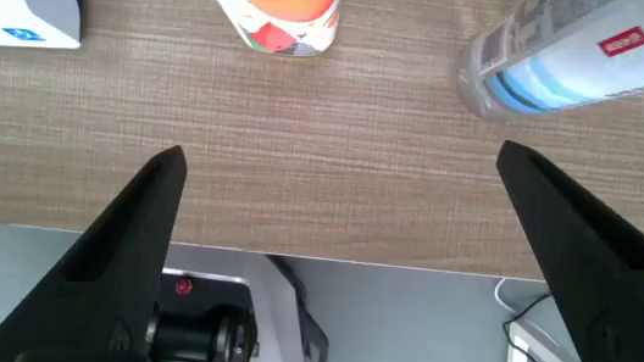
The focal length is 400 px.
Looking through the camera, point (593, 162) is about 26.6 cm away.
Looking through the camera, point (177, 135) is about 26.1 cm away.
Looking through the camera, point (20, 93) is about 25.9 cm away.
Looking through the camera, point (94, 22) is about 25.8 cm away.
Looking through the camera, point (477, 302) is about 105.6 cm away.
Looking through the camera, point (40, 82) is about 25.9 cm away.
